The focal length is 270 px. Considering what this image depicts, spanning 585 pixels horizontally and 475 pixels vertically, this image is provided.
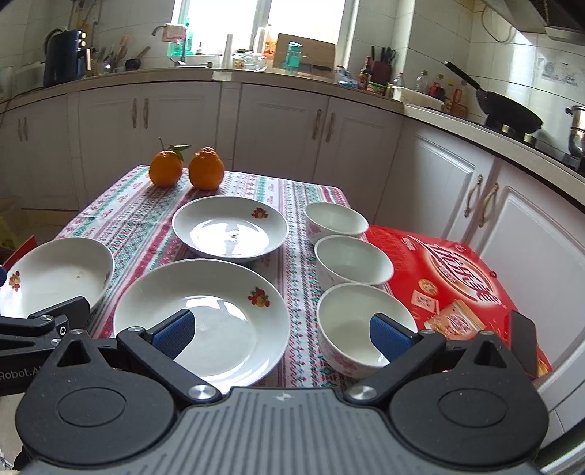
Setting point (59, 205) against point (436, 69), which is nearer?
point (436, 69)

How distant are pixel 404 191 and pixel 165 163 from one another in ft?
3.257

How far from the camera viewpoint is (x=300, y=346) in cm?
28.4

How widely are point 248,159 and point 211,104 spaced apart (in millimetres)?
310

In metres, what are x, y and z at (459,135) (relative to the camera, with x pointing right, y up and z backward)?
(0.598, 0.391, -0.721)

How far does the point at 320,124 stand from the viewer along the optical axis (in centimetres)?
111.2

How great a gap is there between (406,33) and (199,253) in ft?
5.339

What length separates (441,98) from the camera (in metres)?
1.141

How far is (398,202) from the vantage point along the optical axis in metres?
1.164

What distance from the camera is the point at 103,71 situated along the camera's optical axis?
1005 mm

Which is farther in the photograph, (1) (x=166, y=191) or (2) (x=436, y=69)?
(2) (x=436, y=69)

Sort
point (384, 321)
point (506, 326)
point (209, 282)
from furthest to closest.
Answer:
point (506, 326), point (209, 282), point (384, 321)

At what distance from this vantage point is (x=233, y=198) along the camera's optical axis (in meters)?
0.488

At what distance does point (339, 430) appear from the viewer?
4.4 centimetres

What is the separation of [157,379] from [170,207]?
18.97 inches

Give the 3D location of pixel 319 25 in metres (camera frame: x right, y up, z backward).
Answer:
(0.227, 1.413, -1.258)

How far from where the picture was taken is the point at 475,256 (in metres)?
0.557

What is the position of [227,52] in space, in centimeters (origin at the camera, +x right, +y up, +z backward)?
(-31.3, 112.0, -121.3)

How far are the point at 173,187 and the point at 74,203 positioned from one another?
1.166m

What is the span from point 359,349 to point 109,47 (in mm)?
1950

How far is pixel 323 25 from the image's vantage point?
4.131 feet

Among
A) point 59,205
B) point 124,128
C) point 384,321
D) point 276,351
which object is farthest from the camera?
point 59,205

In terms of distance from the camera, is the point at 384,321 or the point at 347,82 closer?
the point at 384,321
